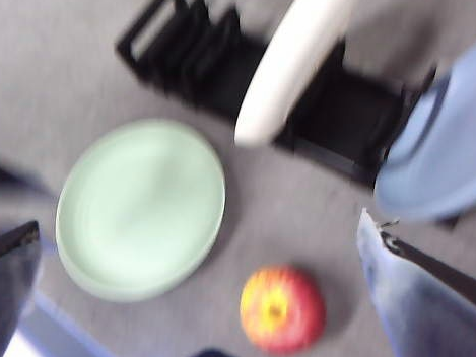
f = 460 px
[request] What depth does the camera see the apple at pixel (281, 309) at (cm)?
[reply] 37.4 centimeters
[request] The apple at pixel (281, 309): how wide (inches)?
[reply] 2.8 inches
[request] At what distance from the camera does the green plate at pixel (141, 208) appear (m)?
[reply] 0.518 meters
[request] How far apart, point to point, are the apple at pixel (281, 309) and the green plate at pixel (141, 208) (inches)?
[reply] 8.1 inches
